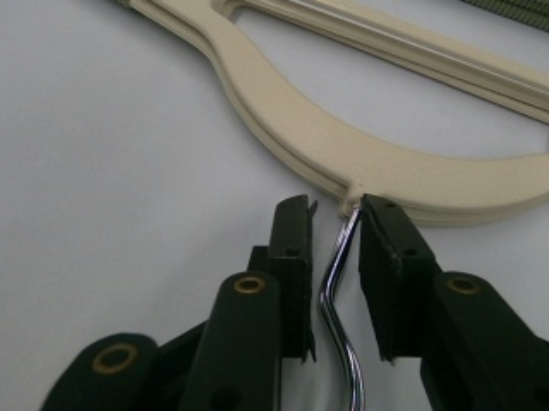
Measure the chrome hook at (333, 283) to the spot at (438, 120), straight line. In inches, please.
3.0 in

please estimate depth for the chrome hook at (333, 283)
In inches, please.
4.1 in

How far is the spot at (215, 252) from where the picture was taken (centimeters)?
11.2 cm

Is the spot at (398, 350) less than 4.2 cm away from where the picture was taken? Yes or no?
no

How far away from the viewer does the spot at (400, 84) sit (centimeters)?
14.0 cm

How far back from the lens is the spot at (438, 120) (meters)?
0.135 m

